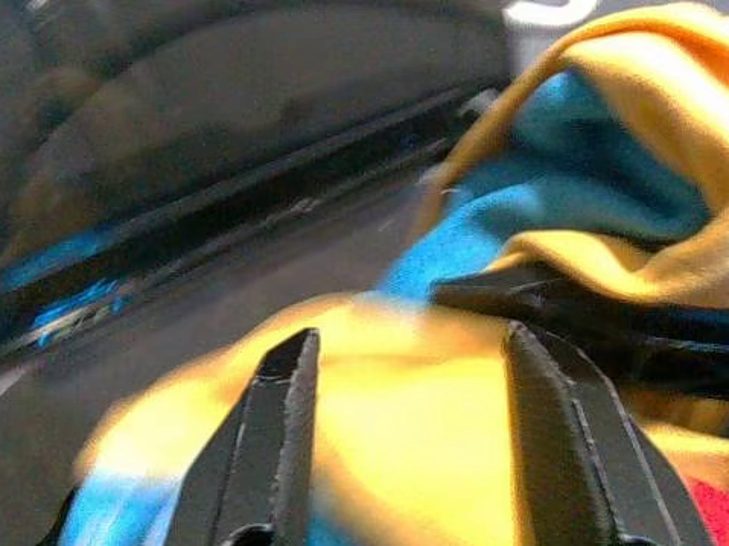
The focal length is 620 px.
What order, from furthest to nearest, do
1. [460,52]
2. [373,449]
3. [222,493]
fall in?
[460,52]
[373,449]
[222,493]

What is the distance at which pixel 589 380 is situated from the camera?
0.089m

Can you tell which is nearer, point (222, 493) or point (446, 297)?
point (222, 493)

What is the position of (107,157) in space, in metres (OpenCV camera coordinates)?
(-0.117, -0.053, 0.276)

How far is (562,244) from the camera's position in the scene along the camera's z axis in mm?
112

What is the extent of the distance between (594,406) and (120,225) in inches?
10.07

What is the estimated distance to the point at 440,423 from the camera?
103mm

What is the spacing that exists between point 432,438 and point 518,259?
3.9 centimetres

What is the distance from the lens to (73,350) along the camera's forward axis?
0.895 feet

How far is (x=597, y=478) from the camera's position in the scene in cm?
7.4

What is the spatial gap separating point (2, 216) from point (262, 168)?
0.124m

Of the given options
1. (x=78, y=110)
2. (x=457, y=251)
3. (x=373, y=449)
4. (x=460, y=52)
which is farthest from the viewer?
(x=460, y=52)

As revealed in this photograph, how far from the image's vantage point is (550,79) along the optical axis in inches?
4.79

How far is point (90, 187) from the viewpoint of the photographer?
27.7 centimetres

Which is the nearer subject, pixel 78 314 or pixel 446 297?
pixel 446 297

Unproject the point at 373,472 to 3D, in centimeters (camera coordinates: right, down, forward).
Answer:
(0.1, 3.0, 9.4)

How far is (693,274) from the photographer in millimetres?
95

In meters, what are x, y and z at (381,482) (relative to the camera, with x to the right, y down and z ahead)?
(0.003, 0.032, 0.093)

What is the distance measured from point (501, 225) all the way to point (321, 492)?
64 mm

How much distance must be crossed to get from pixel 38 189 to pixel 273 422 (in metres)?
0.230

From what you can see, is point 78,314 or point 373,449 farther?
point 78,314

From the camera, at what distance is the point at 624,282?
102 millimetres
